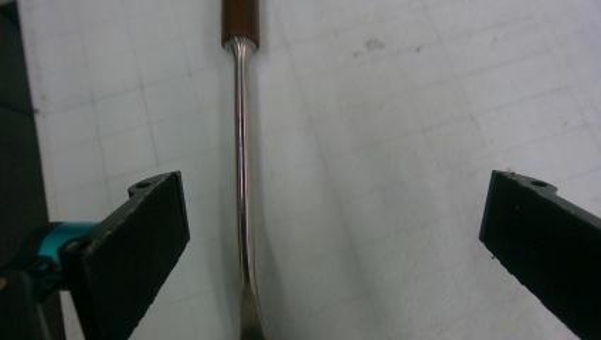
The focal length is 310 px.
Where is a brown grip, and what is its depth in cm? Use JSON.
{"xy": [243, 24], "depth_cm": 14.0}
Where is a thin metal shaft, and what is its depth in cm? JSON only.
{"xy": [241, 47], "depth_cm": 14.2}
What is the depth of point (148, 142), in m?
0.139
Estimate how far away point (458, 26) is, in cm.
14.6
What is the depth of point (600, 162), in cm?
13.2
